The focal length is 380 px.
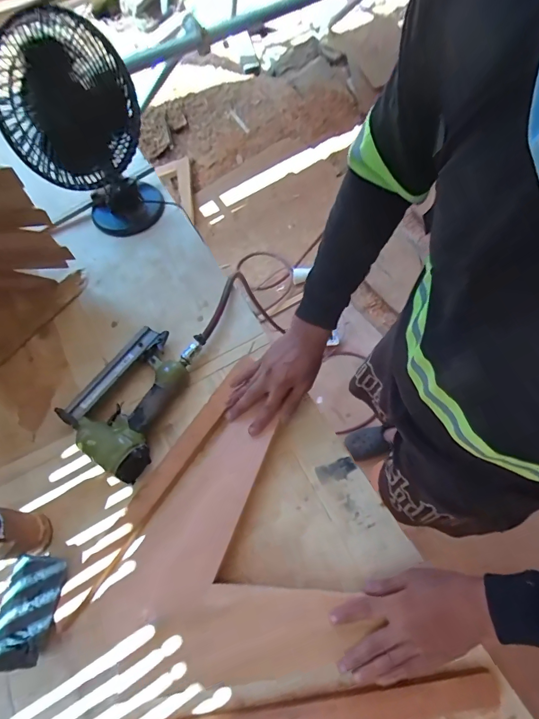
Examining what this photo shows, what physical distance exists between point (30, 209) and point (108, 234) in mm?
186

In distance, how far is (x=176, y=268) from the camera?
0.74 m

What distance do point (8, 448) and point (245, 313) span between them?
439 millimetres

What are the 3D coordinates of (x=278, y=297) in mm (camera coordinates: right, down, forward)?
(42, -283, 1803)

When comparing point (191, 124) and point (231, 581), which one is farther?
point (191, 124)

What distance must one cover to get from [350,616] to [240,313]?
0.48 metres

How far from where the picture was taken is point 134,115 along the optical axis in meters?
0.62

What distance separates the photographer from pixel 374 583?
1.483 ft

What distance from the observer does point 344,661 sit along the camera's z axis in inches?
15.77

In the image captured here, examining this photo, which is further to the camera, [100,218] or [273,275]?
[273,275]

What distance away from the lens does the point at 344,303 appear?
21.73 inches

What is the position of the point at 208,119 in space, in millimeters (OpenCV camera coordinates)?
(-359, -1390, 2360)

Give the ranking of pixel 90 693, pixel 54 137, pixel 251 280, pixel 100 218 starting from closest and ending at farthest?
1. pixel 90 693
2. pixel 54 137
3. pixel 100 218
4. pixel 251 280

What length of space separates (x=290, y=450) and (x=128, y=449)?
233 millimetres

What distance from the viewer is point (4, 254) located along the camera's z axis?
2.154 ft

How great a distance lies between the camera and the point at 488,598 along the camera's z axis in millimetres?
387

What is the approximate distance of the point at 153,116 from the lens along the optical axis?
82.70 inches

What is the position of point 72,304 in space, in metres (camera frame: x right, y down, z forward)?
(-0.365, -0.098, 0.711)

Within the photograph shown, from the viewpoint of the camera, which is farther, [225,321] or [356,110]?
[356,110]

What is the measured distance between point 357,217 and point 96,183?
1.478ft

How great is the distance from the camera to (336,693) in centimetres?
40.7

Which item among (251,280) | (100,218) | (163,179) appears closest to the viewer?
(100,218)

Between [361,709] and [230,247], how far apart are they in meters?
1.85
